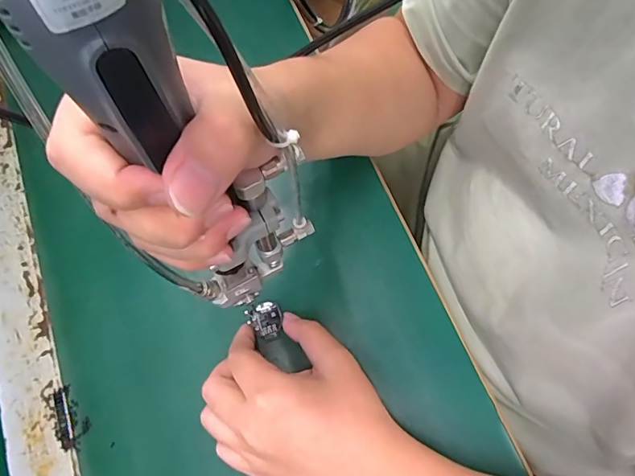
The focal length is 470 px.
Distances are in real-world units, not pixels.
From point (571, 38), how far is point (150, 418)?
0.367 m

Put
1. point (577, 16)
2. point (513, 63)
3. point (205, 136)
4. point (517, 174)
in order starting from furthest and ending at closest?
1. point (517, 174)
2. point (513, 63)
3. point (577, 16)
4. point (205, 136)

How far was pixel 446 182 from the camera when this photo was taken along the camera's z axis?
17.57 inches

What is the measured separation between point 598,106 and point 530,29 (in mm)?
61

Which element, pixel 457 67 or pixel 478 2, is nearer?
pixel 478 2

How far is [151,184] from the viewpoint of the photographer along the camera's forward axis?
16.6 centimetres

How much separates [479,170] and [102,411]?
35.4 centimetres

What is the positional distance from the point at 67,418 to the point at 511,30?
0.407 metres

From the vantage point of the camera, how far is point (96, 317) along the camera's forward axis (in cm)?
36.8

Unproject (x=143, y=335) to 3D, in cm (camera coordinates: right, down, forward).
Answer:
(-13.3, 7.5, 35.8)

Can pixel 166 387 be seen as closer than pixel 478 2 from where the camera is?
No

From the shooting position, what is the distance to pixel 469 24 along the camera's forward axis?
0.324m

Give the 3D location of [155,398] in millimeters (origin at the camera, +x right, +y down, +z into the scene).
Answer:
(-120, 119, 349)

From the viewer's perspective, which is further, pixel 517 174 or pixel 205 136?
pixel 517 174

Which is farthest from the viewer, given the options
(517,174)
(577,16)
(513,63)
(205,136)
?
(517,174)

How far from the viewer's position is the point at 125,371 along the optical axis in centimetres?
35.4

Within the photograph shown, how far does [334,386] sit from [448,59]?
0.252 meters

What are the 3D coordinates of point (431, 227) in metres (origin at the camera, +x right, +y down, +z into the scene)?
(0.110, -0.010, 0.452)

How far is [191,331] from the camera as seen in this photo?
0.358 metres

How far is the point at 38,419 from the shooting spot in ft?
1.156

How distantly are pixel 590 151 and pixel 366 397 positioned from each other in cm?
19.8

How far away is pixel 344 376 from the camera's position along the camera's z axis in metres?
0.306

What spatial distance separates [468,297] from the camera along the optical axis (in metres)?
0.403
